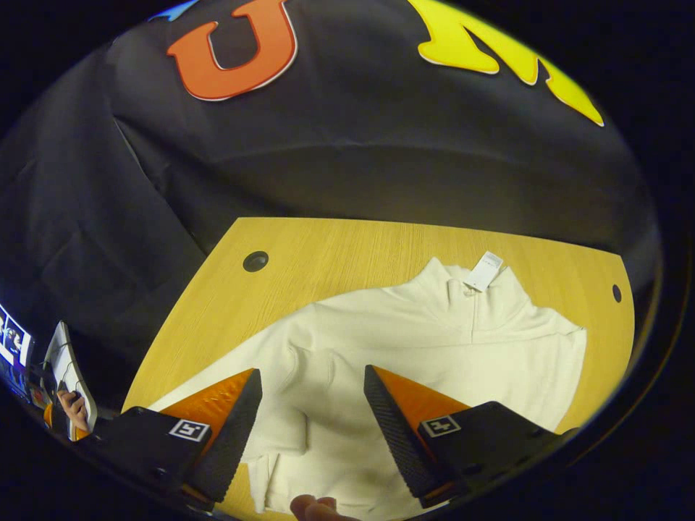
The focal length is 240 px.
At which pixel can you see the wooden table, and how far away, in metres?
(325, 253), 0.435 metres

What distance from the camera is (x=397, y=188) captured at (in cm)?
42.3

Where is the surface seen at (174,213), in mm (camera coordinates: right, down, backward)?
(-511, -170, -543)

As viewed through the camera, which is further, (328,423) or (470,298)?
(470,298)

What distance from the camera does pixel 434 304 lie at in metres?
0.320

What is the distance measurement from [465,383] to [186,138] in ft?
2.417

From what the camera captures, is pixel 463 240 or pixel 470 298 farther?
pixel 463 240

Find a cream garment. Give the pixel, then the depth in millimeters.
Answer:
(426, 347), 274 millimeters

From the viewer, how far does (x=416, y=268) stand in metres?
0.388

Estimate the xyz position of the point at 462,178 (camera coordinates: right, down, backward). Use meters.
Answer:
(0.216, -0.169, -0.366)

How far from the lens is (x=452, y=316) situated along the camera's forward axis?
0.303 metres

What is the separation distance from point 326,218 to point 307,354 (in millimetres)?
356

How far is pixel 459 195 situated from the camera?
0.399 metres

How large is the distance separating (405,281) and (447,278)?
0.069m

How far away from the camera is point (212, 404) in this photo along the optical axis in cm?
7.6

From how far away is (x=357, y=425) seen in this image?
0.208 metres

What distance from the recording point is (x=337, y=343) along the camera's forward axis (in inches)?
11.48

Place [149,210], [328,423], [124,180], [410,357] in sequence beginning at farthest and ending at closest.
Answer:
[149,210] → [124,180] → [410,357] → [328,423]

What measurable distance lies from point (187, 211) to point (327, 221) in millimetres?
453
